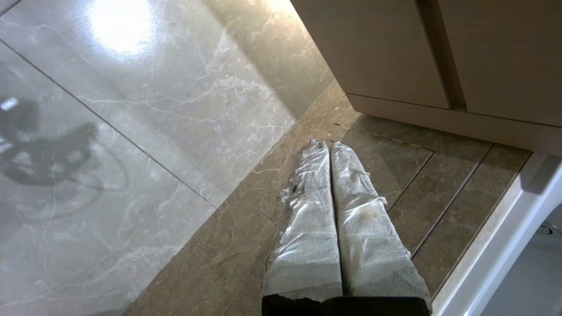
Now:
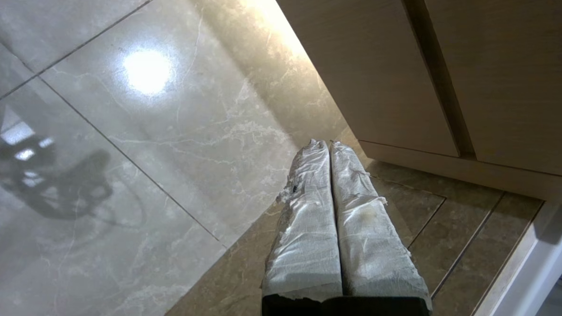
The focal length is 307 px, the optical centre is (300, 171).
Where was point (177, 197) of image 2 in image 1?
[160, 159]
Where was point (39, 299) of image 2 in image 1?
[28, 265]
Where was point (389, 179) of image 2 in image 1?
[378, 133]
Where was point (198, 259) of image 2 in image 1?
[187, 220]
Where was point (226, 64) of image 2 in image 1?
[202, 12]
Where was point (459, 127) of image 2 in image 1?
[451, 76]
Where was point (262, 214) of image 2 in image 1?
[249, 173]
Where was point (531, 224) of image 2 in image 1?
[518, 175]
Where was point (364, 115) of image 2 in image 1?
[352, 66]
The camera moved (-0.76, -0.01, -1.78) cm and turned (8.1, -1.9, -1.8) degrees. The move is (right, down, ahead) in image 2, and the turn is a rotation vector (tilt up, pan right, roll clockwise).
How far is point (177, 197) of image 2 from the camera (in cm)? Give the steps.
In image 1: (160, 159)
Lens distortion: small
With the camera's turn undone = (160, 159) rotated by (-8.1, 1.9, 1.8) degrees = (171, 198)
Disparity in x = 171 - 177 = -6 px, too small to triangulate
Depth ≈ 76.3 cm
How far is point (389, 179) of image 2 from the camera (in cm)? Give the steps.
In image 1: (378, 133)
Lens distortion: small
With the camera's turn undone = (378, 133) rotated by (-8.1, 1.9, 1.8) degrees = (389, 179)
Disparity in x = 389 - 389 = 0 px, too small to triangulate
Depth ≈ 70.2 cm
